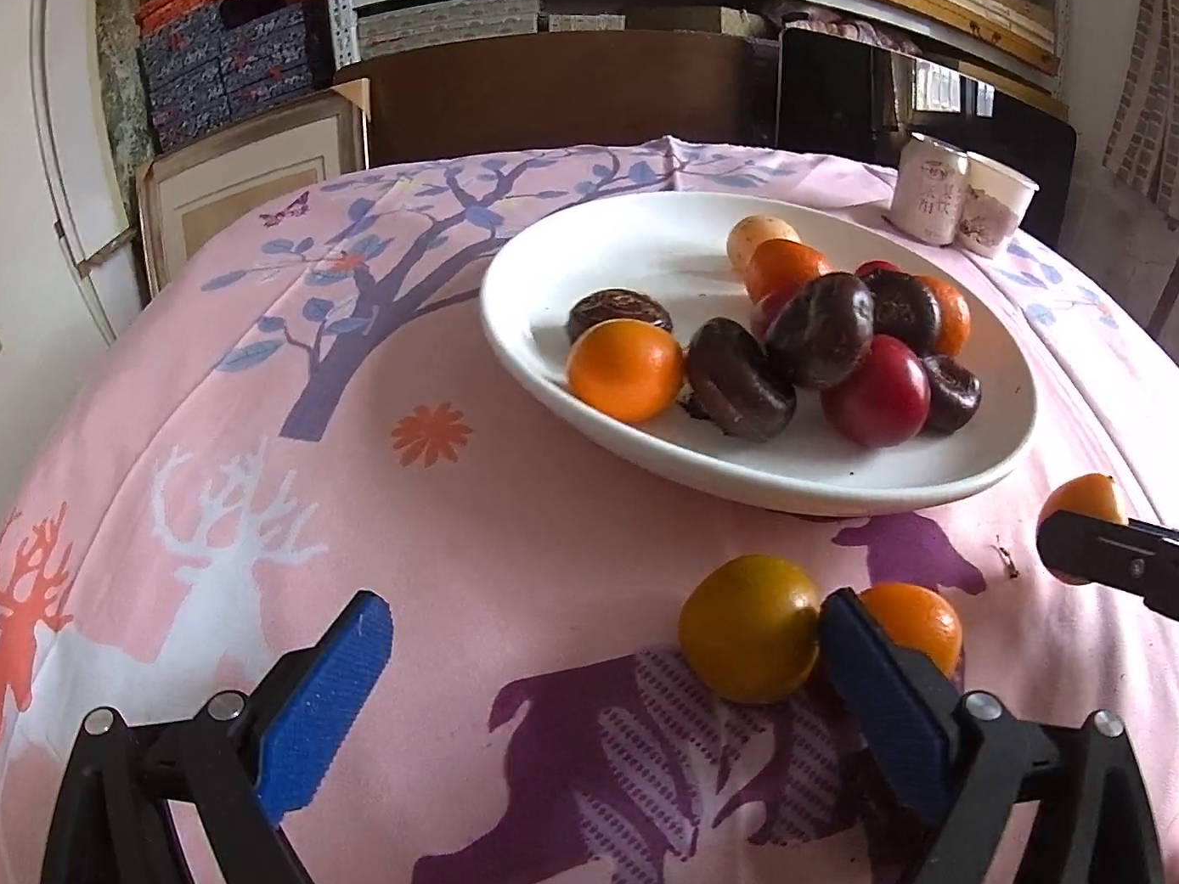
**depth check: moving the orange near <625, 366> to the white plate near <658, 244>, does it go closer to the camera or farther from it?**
Farther.

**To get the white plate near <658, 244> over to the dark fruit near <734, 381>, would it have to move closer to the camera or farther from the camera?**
Closer.

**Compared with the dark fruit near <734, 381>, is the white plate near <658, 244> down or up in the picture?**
Up.

